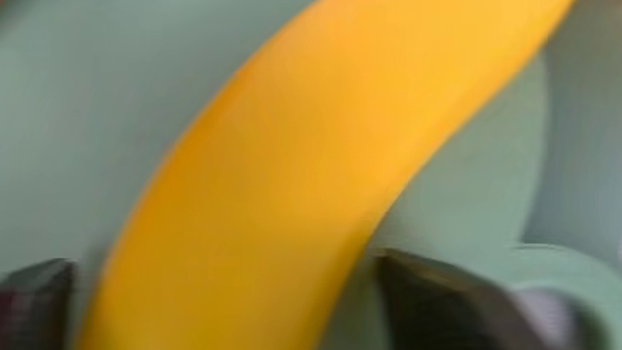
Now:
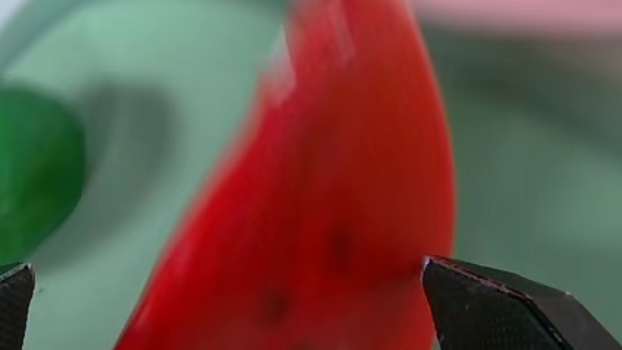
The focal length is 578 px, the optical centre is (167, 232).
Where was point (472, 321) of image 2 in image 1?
on the gripper
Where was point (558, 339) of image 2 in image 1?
on the gripper
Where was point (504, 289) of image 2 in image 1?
on the gripper
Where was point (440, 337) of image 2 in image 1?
on the gripper
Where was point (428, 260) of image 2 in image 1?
on the gripper
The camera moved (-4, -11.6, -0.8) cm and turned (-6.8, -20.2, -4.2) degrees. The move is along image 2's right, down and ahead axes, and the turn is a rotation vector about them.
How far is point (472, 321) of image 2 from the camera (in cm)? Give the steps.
Same point in image 1: it moves with the camera, so can't triangulate
Depth by eye ~ 8.5 cm
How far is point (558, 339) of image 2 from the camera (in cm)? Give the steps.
Same point in image 1: it moves with the camera, so can't triangulate
Depth by eye ~ 6.8 cm
